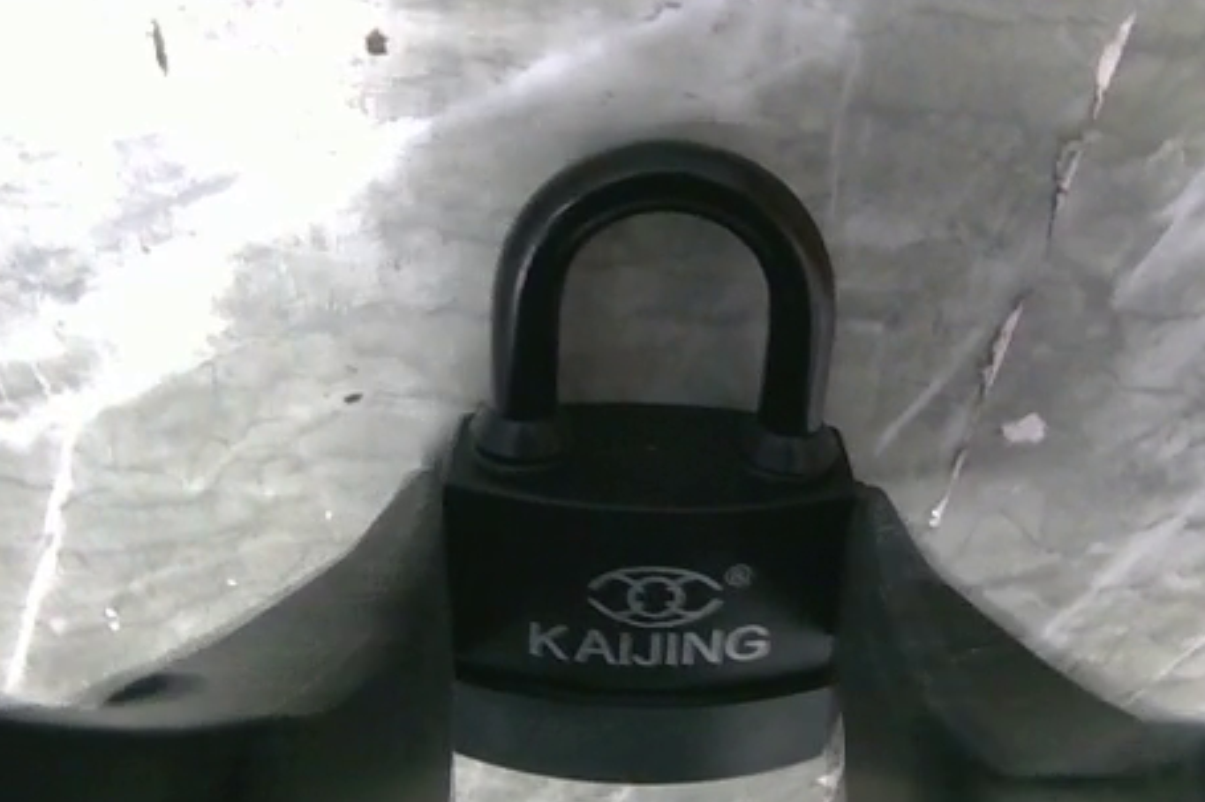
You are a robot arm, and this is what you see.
[request] A curtain is lowered over the photo from its top edge. Which of the shackle or the black padlock gets covered first?
[reply] The shackle
[request] If the screen darkens row by row starting at the bottom, which of the black padlock or the shackle goes dark first?
[reply] The black padlock
